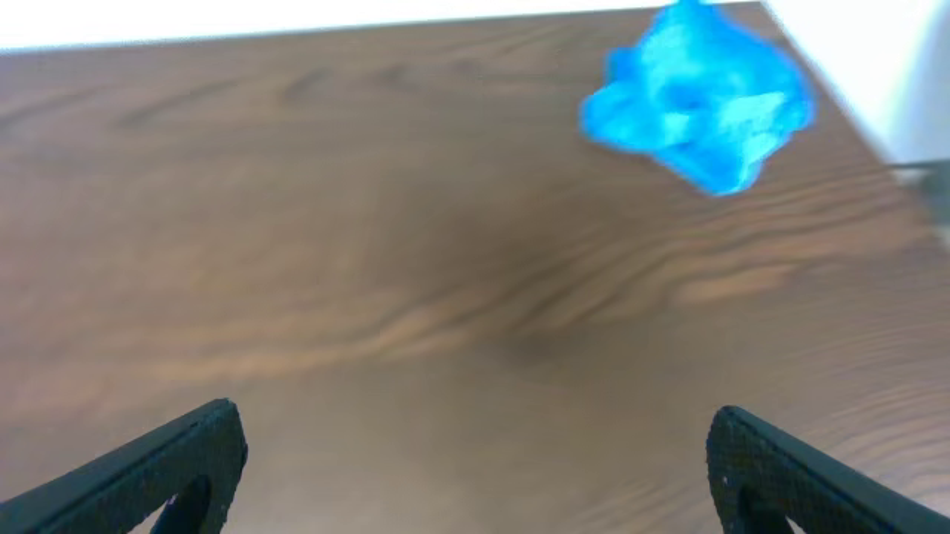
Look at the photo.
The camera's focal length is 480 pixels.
Q1. Where do I need to move, side to side and up and down, to be pointing at the blue cloth @ (704, 103) in metres?
A1. 0.195 right / 0.028 up

Q2. How far ahead of the fingertips is the blue cloth @ (704, 103), measured along the gripper's pointing direction in metres? Leave out the unit.
A2. 0.354

